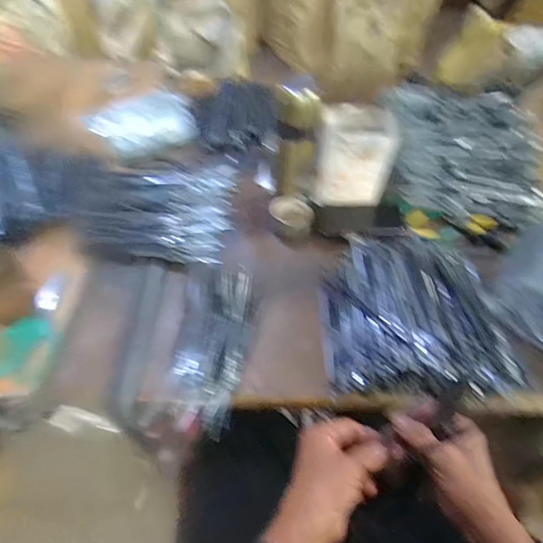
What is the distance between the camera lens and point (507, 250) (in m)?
0.607

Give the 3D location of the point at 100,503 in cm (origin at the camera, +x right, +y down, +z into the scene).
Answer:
(-52.0, 70.3, 105.8)

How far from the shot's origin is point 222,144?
746 mm

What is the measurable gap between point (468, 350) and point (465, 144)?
390mm

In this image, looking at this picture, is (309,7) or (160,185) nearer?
(160,185)

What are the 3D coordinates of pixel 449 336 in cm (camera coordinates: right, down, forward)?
(23.0, 8.4, 45.1)

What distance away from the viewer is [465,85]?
1.434 metres

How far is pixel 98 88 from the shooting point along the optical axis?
2.830 ft

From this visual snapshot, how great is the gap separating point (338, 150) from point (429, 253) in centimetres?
22.3

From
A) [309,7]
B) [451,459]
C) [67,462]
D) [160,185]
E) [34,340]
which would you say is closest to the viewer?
[451,459]

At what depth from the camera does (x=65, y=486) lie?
1.033m

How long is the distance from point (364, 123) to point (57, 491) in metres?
1.276

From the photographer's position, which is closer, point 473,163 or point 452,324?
point 452,324

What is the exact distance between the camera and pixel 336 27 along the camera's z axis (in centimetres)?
192.1

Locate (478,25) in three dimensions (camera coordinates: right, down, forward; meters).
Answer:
(0.804, -0.956, 1.356)

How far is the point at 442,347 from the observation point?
44.1 centimetres

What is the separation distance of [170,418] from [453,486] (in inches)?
12.16

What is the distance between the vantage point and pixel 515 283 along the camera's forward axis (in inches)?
20.33

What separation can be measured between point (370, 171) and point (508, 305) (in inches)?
11.73

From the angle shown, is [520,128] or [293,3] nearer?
[520,128]

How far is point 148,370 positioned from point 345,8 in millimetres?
2076

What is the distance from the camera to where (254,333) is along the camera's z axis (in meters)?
0.517

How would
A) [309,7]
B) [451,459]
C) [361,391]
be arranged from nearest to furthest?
[451,459] → [361,391] → [309,7]
